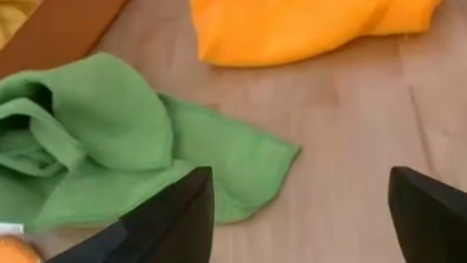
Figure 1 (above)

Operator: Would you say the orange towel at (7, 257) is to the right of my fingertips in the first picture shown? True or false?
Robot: false
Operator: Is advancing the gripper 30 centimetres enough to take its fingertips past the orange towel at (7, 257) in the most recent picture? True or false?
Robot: true
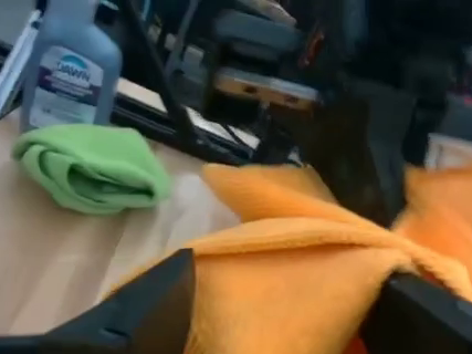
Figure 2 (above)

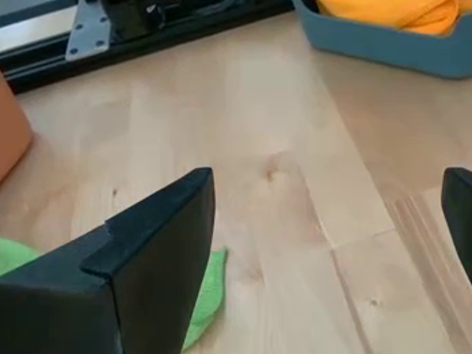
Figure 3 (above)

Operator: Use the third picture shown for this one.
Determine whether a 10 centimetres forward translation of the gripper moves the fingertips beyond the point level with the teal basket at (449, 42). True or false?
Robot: false
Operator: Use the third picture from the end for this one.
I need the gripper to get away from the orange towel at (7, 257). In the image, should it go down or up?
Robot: up
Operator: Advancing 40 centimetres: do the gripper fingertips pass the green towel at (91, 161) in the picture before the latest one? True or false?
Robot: true
